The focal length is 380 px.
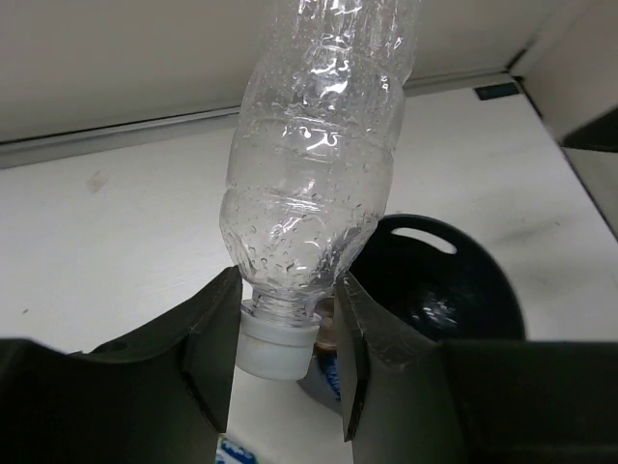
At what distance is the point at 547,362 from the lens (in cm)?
3.2

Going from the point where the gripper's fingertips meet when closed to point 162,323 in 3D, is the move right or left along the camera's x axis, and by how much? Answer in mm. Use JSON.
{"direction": "left", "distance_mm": 28}

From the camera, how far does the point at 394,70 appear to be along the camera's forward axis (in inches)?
5.58

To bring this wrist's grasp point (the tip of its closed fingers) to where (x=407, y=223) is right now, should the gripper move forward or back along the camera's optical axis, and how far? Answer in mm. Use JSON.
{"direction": "forward", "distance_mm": 217}

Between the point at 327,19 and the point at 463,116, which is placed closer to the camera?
the point at 327,19

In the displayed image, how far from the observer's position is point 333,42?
0.136m

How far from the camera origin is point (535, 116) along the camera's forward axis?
2.495ft

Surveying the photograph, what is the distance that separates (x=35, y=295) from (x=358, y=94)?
51.8cm

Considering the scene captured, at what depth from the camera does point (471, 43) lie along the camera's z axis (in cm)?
71.4

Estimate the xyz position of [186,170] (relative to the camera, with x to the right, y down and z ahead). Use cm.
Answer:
(-17.7, -10.0, 58.4)

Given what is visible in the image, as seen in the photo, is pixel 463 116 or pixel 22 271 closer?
pixel 22 271

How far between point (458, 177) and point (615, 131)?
0.330 metres

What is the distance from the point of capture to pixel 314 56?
0.137 metres

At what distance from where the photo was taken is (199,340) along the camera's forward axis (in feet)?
0.287

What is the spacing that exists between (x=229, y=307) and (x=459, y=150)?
677mm

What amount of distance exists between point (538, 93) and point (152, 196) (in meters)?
0.836

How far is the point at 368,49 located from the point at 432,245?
281mm

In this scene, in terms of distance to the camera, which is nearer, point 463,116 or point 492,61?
point 463,116

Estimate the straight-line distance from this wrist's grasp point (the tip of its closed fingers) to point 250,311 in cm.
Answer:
2.0

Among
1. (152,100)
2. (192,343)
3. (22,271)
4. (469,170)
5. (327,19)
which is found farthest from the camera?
(469,170)

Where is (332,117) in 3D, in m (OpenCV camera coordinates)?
(0.011, -0.043, 0.137)

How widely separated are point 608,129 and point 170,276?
519 mm

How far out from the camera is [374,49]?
0.448 ft

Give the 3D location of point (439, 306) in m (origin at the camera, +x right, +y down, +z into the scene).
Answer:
(0.147, 0.076, 0.402)

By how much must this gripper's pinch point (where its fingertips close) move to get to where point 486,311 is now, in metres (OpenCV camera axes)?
(0.181, 0.056, 0.209)

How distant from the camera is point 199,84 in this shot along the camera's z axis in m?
0.589

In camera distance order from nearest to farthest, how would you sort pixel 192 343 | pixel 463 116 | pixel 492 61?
pixel 192 343 → pixel 463 116 → pixel 492 61
